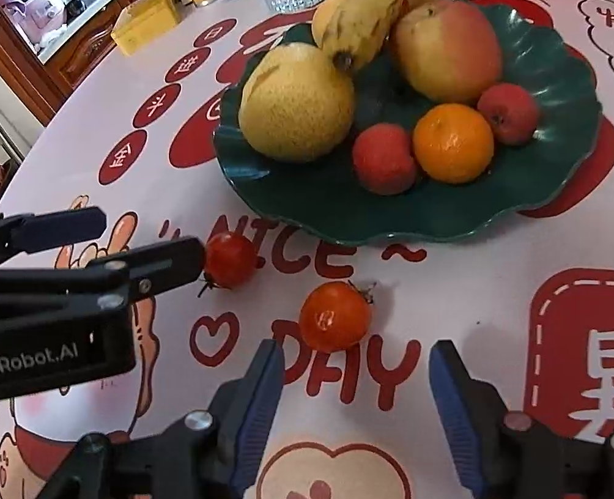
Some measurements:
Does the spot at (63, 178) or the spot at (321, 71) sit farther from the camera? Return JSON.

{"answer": "spot at (63, 178)"}

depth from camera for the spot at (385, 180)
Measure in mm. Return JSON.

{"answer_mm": 165}

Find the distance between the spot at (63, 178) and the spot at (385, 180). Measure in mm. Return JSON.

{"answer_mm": 352}

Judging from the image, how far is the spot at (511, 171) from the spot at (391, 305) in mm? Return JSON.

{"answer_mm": 86}

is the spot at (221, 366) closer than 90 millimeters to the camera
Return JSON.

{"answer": false}

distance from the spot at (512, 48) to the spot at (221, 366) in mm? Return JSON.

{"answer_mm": 267}

